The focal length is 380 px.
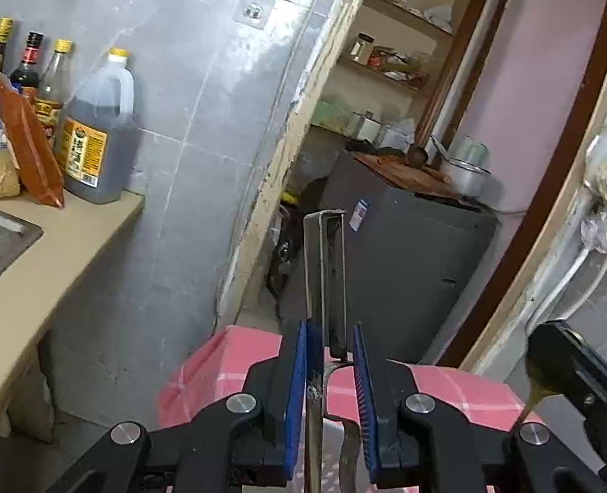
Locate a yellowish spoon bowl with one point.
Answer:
(544, 375)

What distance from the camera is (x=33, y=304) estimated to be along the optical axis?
12.83 inches

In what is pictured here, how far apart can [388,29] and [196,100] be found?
164.4 centimetres

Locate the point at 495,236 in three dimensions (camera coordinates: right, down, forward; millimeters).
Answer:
(702, -33, 1264)

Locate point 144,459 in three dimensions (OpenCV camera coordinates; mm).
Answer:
(-34, 44, 65)

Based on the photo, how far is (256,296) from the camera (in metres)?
1.795

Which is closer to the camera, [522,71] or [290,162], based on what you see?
[290,162]

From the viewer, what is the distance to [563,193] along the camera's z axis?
2.669 ft

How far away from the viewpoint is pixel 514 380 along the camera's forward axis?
3.141ft

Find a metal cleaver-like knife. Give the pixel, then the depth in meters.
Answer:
(324, 280), 0.126 meters

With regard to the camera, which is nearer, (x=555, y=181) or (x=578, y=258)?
(x=578, y=258)

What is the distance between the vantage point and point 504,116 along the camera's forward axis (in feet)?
4.537

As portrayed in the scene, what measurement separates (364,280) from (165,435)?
3.908 ft

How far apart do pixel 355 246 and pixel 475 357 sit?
0.516 metres

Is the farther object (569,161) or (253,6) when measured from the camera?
(569,161)

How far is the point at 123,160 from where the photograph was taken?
22.94 inches

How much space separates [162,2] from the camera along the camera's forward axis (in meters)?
0.528

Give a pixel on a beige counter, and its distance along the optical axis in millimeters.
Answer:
(46, 261), 394 millimeters

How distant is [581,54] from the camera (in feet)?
3.106

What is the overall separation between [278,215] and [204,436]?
1.625 m
